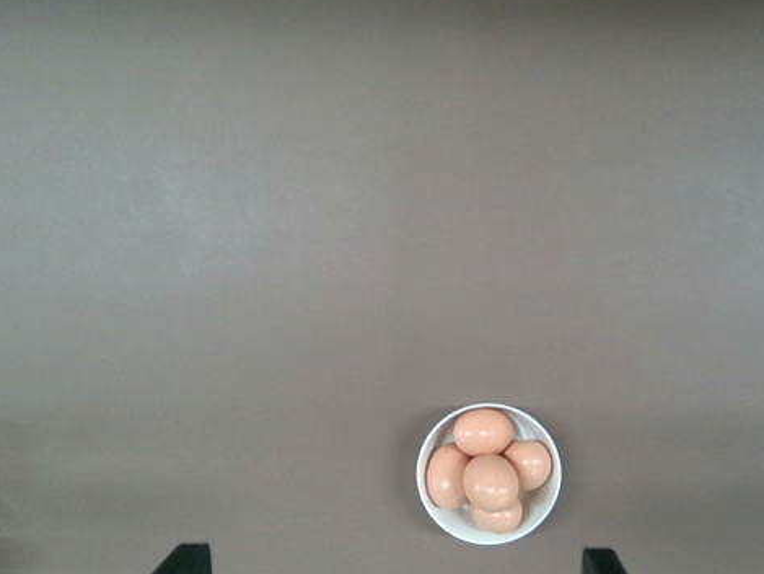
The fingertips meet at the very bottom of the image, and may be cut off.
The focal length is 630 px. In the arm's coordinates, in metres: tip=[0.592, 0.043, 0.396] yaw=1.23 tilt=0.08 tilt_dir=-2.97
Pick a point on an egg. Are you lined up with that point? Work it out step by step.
Egg: pixel (445, 472)
Spot straight below the gripper: (445, 380)
Offset right in the picture ≈ -0.001 m
Offset up in the picture ≈ -0.070 m
Picture right, in the arm's axes = (cos(yaw), sin(yaw)) = (cos(1.23), sin(1.23)) = (0.334, 0.942)
Picture up, in the arm's axes = (-sin(yaw), cos(yaw)) = (-0.942, 0.334)
Move = offset right × picture right + offset up × picture up = -0.001 × (0.334, 0.942) + (-0.070) × (-0.942, 0.334) = (0.066, -0.024) m
Target = tip + move = (0.592, 0.043) + (0.066, -0.024) = (0.658, 0.019) m
Distance to move = √(0.066² + (-0.024)²) = 0.070 m
Lined up (within 0.02 m)? 0.070 ≥ 0.02, so no
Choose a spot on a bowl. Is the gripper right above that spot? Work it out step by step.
Bowl: pixel (540, 501)
Spot straight below the gripper: (445, 380)
Offset right in the picture ≈ 0.079 m
Offset up in the picture ≈ -0.100 m
Picture right, in the arm's axes = (cos(yaw), sin(yaw)) = (cos(1.23), sin(1.23)) = (0.334, 0.942)
Picture up, in the arm's axes = (-sin(yaw), cos(yaw)) = (-0.942, 0.334)
Move = offset right × picture right + offset up × picture up = 0.079 × (0.334, 0.942) + (-0.100) × (-0.942, 0.334) = (0.121, 0.041) m
Target = tip + move = (0.592, 0.043) + (0.121, 0.041) = (0.713, 0.084) m
Distance to move = √(0.121² + 0.041²) = 0.128 m
Lined up (within 0.02 m)? 0.128 ≥ 0.02, so no
